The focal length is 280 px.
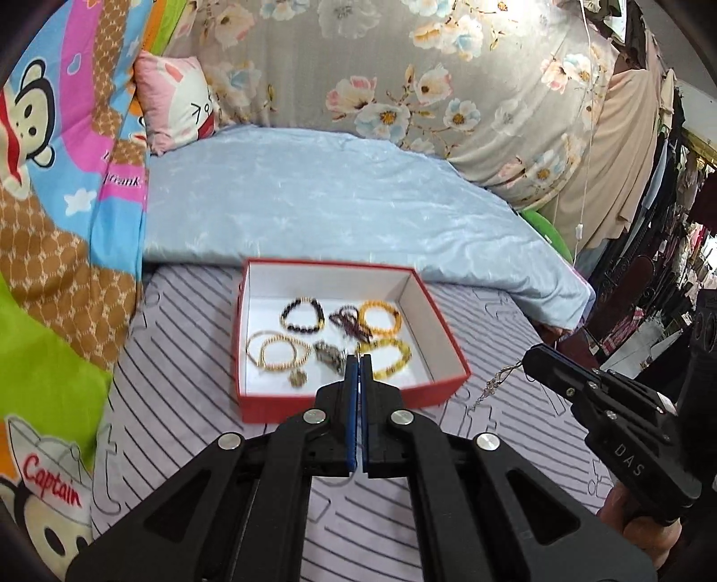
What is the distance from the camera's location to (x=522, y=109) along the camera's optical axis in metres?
0.87

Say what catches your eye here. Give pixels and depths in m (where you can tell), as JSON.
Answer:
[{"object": "pink pillow", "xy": [177, 100], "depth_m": 0.529}, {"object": "chain", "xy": [493, 384]}, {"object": "red box", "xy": [442, 334], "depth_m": 0.320}, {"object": "folded light blue quilt", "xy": [336, 201], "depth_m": 0.568}]

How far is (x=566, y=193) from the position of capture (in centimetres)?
103.0

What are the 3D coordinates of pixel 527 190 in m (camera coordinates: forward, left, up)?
(1.098, -0.821, 0.487)

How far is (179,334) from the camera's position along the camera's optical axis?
0.28 meters

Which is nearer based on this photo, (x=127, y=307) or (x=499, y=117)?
(x=127, y=307)

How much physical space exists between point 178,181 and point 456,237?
63.7 centimetres

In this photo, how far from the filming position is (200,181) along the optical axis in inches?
19.35

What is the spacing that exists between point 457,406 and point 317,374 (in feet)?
0.58

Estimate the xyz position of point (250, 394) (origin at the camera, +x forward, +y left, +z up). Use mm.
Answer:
(192, 84, -80)

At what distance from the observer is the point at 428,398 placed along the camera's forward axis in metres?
0.27

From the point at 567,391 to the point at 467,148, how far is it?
1.25 metres

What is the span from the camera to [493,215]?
2.930 feet

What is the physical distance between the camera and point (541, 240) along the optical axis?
89.6 centimetres

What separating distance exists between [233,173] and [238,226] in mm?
250

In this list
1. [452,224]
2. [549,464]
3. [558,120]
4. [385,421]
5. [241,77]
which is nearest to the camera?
[385,421]

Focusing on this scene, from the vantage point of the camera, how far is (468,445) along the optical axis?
6.6cm

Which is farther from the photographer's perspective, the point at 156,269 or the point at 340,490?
the point at 156,269
